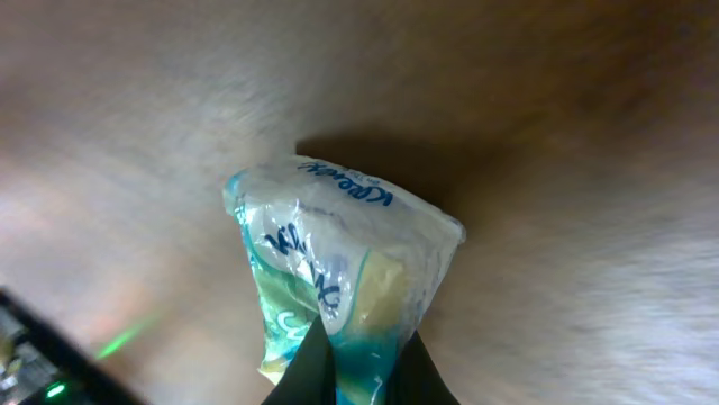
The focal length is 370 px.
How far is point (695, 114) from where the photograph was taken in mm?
55

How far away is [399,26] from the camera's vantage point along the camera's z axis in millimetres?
70

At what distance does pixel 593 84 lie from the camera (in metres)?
0.06

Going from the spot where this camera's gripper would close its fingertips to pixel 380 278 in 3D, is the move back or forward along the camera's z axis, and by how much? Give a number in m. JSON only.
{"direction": "back", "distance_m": 0.028}

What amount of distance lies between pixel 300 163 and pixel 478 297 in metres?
0.06

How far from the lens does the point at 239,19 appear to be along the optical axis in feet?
0.28

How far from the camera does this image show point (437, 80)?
2.80 inches

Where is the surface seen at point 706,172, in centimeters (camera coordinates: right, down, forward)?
(5.6, -0.5, 5.7)

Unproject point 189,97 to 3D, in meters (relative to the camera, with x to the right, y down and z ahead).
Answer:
(-0.050, -0.031, 0.108)

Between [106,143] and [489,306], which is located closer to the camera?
[489,306]

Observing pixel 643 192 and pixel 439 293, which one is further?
pixel 439 293

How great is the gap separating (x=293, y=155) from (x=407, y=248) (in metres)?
0.04

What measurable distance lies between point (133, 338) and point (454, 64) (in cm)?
28.1

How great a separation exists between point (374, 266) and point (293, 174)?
0.03 metres

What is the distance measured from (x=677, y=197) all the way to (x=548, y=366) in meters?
0.05

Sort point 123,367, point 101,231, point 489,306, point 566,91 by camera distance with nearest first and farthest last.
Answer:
point 566,91
point 489,306
point 101,231
point 123,367

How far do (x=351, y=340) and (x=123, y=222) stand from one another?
0.15 m

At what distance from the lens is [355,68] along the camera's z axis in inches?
3.08

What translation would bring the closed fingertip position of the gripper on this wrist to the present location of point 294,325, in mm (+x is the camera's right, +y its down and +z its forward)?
(-16, -2, 1)

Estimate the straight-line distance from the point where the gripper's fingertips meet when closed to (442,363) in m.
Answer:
0.03

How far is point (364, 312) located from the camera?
6.9cm

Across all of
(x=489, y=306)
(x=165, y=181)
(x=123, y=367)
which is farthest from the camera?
(x=123, y=367)

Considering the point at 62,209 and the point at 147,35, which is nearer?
the point at 147,35

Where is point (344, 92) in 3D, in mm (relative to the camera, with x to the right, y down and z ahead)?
(-3, -24, 82)

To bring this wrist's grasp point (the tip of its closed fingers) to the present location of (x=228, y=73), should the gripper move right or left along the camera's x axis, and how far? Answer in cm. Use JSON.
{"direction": "left", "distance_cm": 3.4}

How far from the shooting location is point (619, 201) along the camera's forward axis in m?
0.07

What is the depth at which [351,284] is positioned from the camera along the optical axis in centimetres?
6.9
